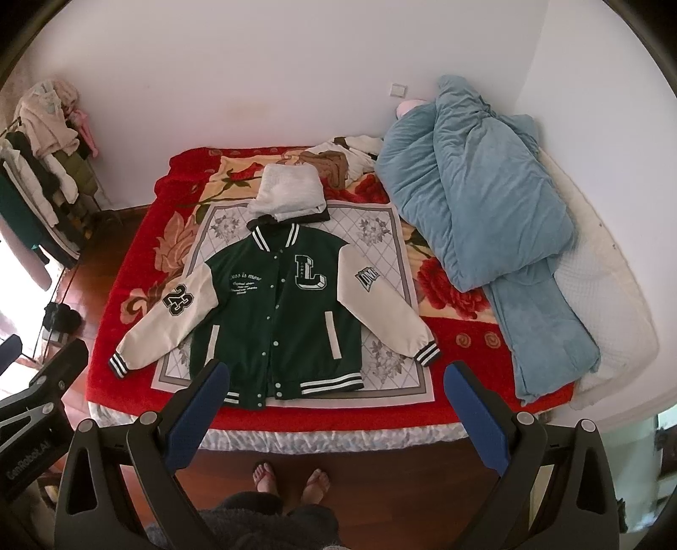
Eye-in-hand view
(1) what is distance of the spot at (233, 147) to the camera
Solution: about 126.7 cm
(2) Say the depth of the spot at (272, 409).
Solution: about 62.3 cm
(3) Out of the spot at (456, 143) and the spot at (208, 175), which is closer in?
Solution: the spot at (456, 143)
